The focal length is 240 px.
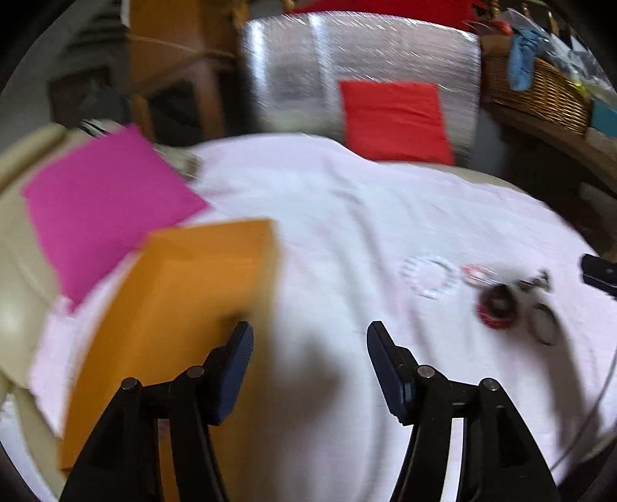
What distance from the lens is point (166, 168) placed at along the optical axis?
0.447 m

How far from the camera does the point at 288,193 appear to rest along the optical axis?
49.7 centimetres

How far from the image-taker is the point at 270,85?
78.7cm

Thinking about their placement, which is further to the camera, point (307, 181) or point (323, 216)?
point (307, 181)

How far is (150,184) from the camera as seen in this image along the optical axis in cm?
40.1

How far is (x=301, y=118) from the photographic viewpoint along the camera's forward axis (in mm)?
891

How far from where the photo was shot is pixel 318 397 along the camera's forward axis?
0.183 meters

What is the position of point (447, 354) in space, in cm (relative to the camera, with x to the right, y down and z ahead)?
(13.6, 8.7, 19.1)

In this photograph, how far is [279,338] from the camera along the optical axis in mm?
231

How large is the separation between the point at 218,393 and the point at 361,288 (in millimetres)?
221

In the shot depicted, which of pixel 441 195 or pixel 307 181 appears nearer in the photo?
pixel 441 195

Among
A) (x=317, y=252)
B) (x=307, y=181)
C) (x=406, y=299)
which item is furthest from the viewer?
(x=307, y=181)

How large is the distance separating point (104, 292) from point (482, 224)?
26.98 inches

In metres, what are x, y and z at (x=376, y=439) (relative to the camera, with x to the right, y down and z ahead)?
(0.056, 0.141, 0.149)

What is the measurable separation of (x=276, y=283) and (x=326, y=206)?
0.206 metres

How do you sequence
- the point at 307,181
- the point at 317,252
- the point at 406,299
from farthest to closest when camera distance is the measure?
the point at 307,181, the point at 317,252, the point at 406,299

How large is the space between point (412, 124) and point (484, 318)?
2.476ft

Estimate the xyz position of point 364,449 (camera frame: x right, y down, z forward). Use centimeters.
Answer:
(4.5, 14.7, 14.4)

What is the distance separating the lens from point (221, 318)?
248mm

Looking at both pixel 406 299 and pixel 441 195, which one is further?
pixel 441 195

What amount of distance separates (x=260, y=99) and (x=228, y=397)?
109.5cm

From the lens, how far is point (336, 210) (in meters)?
0.405

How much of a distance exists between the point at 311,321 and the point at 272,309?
0.045 meters
